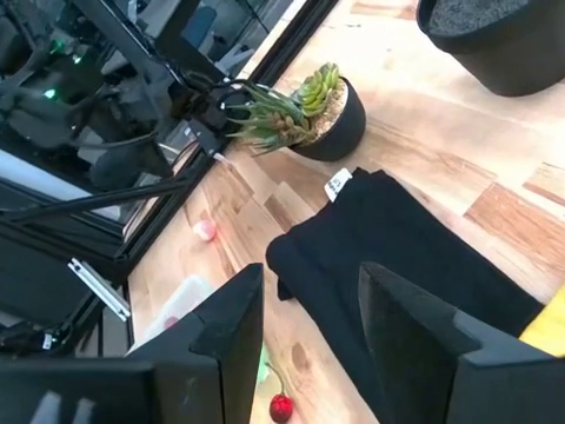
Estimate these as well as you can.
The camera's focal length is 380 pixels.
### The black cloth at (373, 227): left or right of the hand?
Right.

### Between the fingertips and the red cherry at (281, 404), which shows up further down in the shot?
The red cherry at (281, 404).

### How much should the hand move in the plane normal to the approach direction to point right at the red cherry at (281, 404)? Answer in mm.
Left: 10 millimetres / down: 228 millimetres.

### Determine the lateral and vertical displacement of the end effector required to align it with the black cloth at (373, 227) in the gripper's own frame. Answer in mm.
Right: 79 millimetres / down: 88 millimetres.

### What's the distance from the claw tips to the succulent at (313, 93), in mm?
About 356 millimetres.

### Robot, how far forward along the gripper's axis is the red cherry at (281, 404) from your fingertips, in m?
About 0.166 metres.

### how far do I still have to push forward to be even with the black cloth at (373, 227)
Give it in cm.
About 24.4 centimetres.

